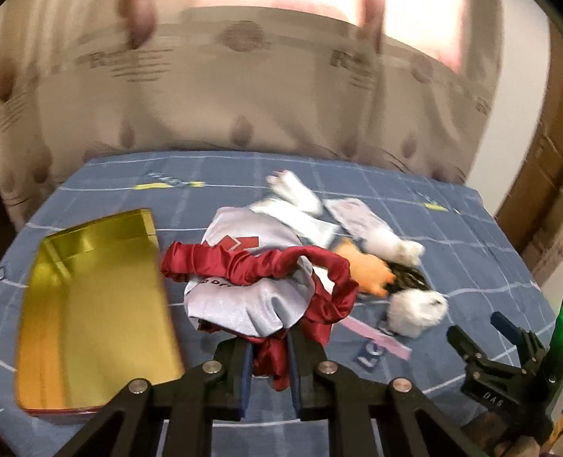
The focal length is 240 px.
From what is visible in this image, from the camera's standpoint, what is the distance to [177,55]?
371mm

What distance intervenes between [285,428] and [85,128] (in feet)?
2.363

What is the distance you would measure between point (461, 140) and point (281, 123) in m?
0.530

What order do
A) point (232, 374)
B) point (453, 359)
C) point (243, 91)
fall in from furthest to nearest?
point (243, 91) > point (453, 359) > point (232, 374)

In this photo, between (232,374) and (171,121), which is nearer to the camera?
(232,374)

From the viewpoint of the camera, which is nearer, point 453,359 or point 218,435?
point 218,435

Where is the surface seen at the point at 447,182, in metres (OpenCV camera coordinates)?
(0.543, -0.165, 0.651)

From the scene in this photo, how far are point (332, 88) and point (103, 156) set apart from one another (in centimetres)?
58.8

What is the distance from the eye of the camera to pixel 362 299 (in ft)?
0.893

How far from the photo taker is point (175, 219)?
0.342 metres

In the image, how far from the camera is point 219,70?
42.2cm

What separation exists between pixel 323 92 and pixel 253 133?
0.614 ft

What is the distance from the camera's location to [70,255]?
24.8cm

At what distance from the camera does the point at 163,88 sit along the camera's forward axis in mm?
417

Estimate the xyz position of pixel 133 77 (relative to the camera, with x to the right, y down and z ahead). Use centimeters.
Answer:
(-31.0, -34.3, 38.1)

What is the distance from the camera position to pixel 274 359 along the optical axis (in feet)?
0.289

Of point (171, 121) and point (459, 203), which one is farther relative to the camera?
point (459, 203)

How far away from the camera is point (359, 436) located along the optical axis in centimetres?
4.0

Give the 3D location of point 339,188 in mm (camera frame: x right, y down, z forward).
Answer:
(118, -83, 482)

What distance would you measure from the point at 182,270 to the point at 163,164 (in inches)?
17.80

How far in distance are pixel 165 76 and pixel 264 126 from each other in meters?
0.254

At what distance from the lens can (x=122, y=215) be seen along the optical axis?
0.872 ft

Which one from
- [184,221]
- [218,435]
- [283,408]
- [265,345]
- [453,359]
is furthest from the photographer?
[184,221]
